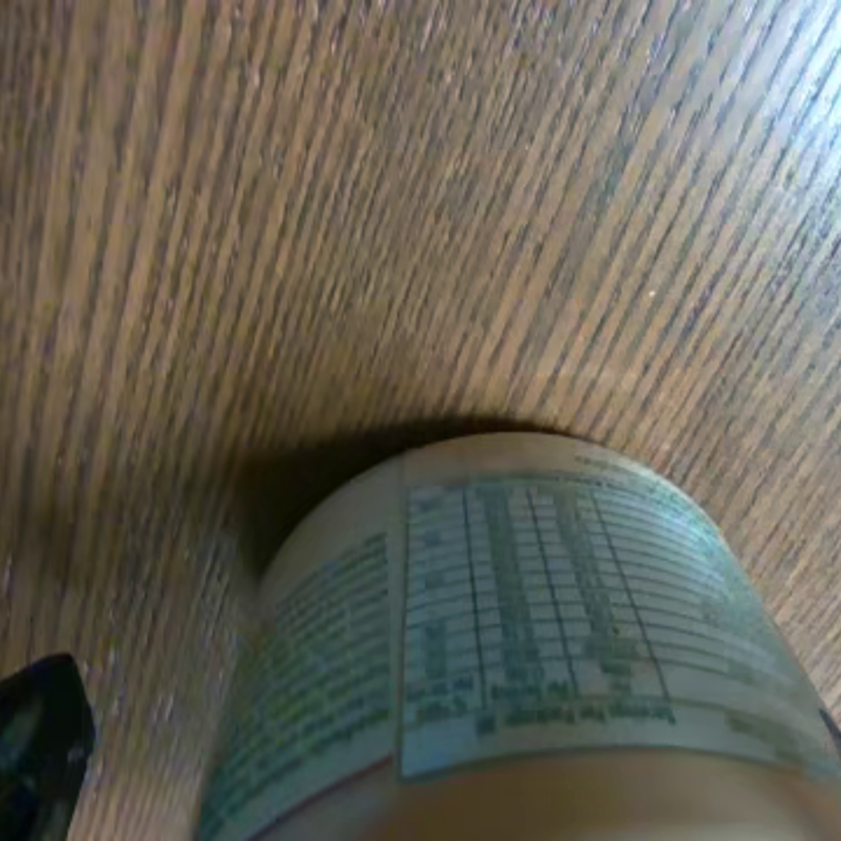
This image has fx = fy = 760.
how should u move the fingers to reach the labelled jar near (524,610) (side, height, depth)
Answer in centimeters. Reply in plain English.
The fingertips need to go 0.3 cm right, 3.0 cm up and 2.0 cm back.
